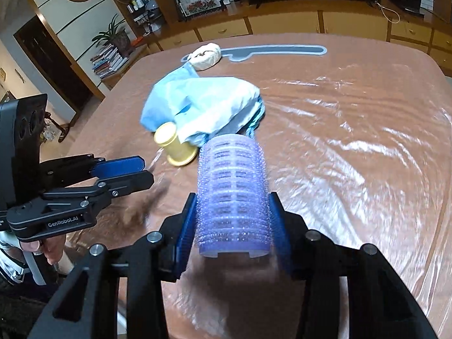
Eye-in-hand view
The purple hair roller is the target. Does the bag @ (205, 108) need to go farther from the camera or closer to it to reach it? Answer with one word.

closer

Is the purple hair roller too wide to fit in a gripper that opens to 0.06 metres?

no

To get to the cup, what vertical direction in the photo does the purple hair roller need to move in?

up

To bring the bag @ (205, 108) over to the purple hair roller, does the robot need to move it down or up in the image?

down

